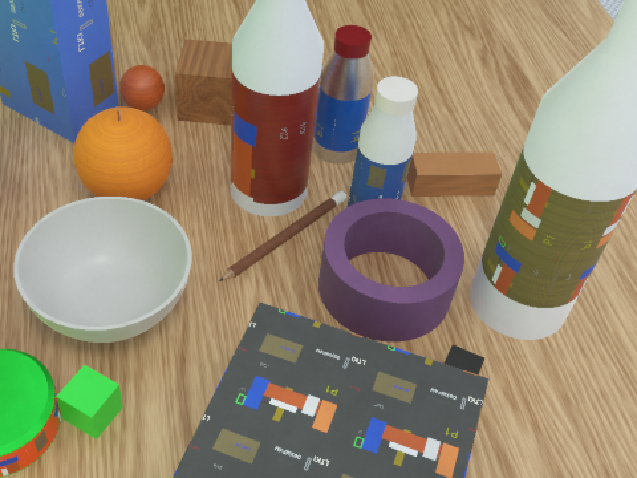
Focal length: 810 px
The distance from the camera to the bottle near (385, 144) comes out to 62.3 cm.
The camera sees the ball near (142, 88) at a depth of 74.9 cm.
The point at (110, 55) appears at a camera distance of 72.6 cm.
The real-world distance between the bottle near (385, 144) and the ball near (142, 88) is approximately 25.8 cm.
